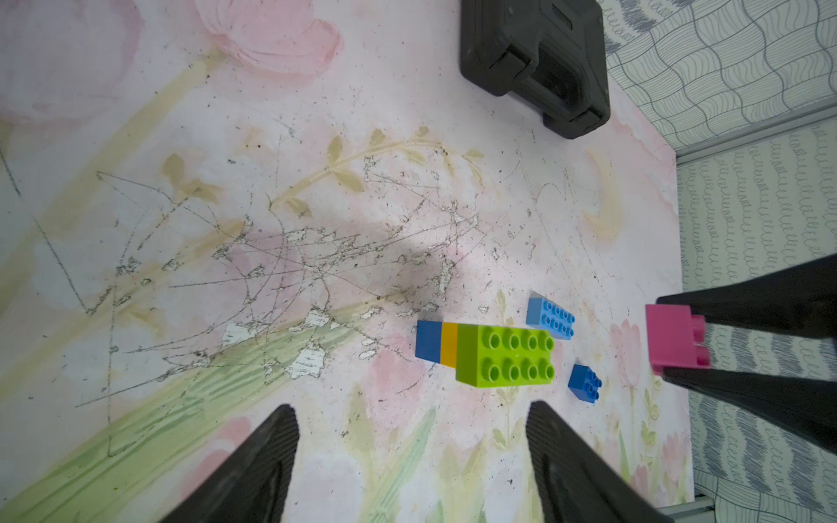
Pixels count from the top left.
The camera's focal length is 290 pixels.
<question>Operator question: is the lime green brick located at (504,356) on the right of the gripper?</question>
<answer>yes</answer>
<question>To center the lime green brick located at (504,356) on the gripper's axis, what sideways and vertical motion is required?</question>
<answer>53 mm right, 39 mm down</answer>
